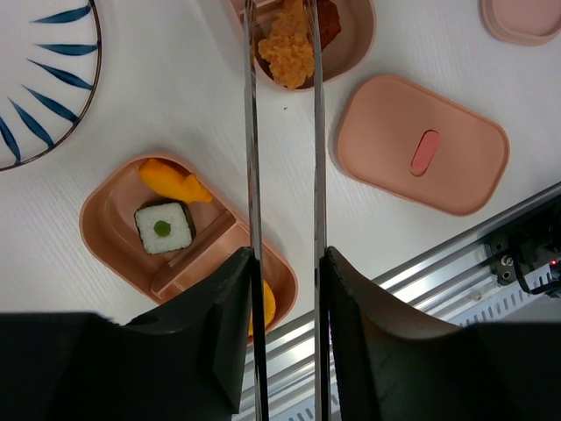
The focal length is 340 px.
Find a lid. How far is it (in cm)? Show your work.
Location: (408, 142)
Endpoints: (398, 194), (445, 98)
Span in pixels = √((445 - 398)² + (194 - 98)²) = 107 px
Actual span ≈ 10.2 cm
Depth = focal length × actual span / span in pixels = 340 × 10.2 / 107 = 32.4 cm
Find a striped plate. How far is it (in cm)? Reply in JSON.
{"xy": [51, 39], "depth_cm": 25.1}
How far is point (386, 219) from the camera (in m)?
0.358
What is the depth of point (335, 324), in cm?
9.9
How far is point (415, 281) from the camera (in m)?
0.386
